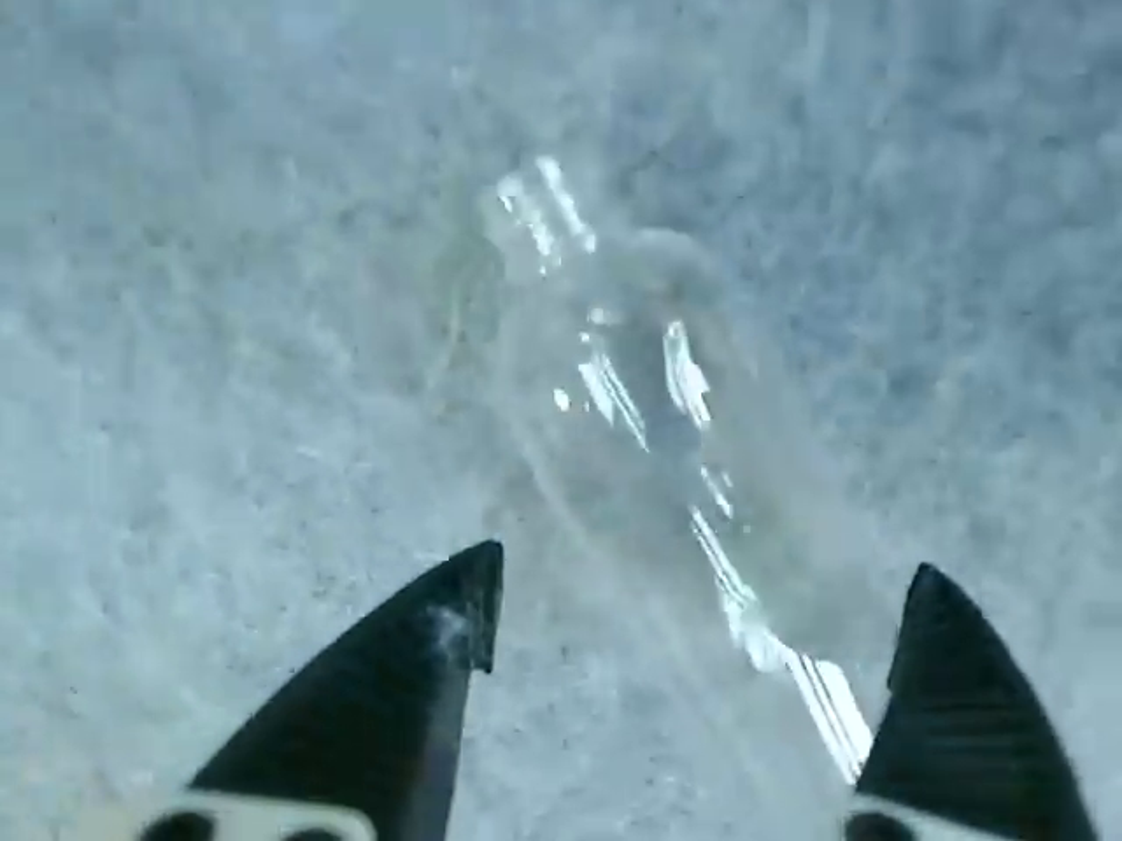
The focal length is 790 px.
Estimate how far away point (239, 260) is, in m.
0.142
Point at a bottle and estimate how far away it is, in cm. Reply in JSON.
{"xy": [649, 412], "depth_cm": 14.6}
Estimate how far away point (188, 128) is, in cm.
13.4
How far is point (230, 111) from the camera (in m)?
0.133
